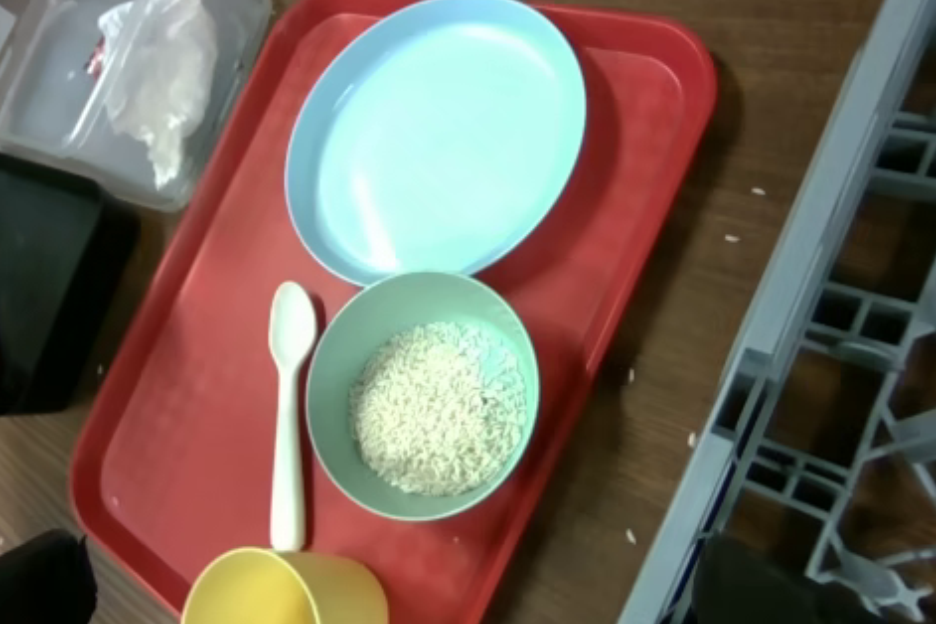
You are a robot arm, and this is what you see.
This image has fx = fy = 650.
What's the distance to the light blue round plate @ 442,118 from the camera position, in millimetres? Approximately 385 millimetres.
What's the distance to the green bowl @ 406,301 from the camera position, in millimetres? Approximately 334 millimetres.
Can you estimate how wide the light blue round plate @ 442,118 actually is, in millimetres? Approximately 185 millimetres.
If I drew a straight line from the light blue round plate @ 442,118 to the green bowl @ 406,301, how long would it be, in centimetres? Approximately 12.5 centimetres.
